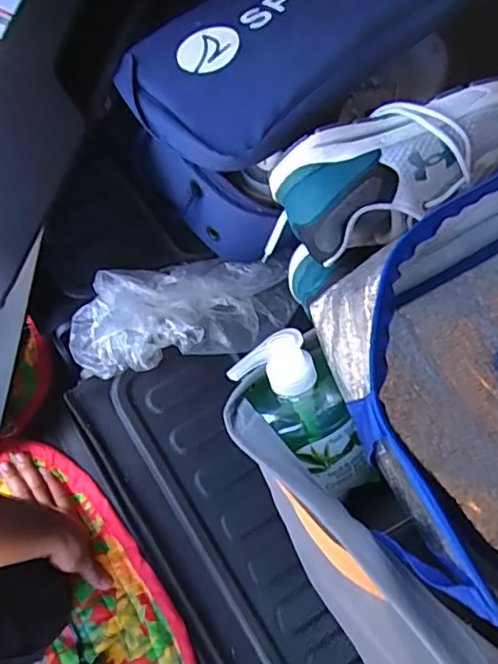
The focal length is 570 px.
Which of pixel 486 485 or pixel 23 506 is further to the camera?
pixel 23 506

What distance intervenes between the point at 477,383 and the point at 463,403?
0.79 inches

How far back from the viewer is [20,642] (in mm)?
563

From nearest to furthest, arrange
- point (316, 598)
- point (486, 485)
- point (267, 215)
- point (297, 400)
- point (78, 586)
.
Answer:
point (486, 485) < point (297, 400) < point (316, 598) < point (267, 215) < point (78, 586)

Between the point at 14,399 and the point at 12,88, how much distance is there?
1.272ft

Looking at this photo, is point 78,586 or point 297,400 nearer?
point 297,400

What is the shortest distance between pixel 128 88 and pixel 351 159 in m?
0.25

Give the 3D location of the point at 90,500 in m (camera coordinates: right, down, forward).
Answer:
(-0.207, 0.220, 0.717)

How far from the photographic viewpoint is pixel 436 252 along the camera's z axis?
0.49 meters

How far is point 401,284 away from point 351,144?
142 millimetres

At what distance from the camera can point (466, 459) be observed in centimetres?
40.4

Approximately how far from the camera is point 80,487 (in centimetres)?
72.4

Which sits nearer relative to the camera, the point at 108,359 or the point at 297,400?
the point at 297,400

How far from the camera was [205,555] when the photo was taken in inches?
21.34

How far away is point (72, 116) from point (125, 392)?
27.9cm

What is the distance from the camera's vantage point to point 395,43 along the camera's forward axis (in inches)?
23.53

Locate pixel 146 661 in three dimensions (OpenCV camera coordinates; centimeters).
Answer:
(-12.2, 39.3, 64.9)

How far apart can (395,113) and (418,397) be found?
0.915 feet

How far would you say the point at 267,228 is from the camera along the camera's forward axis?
59.5 cm

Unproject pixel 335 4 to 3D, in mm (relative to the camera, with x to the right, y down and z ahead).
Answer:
(88, -341, 630)

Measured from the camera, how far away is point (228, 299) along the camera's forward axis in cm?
62.6

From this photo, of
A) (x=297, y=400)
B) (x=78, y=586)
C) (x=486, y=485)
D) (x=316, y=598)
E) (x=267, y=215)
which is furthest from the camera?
(x=78, y=586)

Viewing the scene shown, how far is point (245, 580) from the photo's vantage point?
21.21 inches
